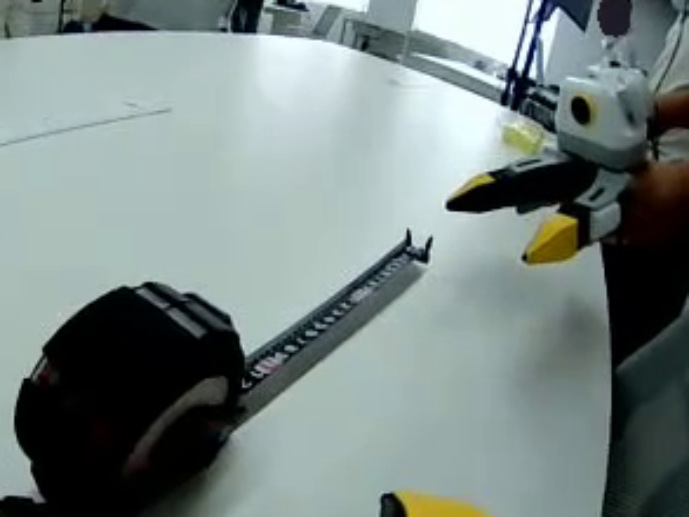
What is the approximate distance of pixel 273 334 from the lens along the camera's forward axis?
28.1cm

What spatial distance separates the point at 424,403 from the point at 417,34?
5.630 meters

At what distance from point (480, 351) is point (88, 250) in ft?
0.906

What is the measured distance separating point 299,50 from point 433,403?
4.583ft

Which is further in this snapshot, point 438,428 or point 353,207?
point 353,207

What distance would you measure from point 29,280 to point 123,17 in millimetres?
1784

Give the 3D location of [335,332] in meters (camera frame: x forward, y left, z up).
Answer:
(0.292, 0.005, -0.043)

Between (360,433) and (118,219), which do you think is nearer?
(360,433)

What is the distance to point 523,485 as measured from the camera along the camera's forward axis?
244 mm

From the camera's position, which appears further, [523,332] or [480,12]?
[480,12]

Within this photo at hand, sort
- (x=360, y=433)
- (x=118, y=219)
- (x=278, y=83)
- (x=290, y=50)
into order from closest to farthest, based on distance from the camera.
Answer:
(x=360, y=433)
(x=118, y=219)
(x=278, y=83)
(x=290, y=50)

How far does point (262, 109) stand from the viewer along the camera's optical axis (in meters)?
0.694

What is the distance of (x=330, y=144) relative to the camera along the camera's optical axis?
63.2cm

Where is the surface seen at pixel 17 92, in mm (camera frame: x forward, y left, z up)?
(521, 412, 229)

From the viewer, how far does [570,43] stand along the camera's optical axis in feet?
14.550

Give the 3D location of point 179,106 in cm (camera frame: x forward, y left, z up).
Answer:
(60.9, 20.9, 20.4)

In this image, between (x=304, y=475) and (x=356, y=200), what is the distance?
32.5cm

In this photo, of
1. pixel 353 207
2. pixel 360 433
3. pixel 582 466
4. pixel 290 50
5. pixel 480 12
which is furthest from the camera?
pixel 480 12

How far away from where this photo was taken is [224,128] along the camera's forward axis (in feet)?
1.887

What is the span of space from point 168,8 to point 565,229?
1852mm

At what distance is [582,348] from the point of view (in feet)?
1.291

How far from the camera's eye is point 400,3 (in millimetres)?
5237

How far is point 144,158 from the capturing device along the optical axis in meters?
0.434
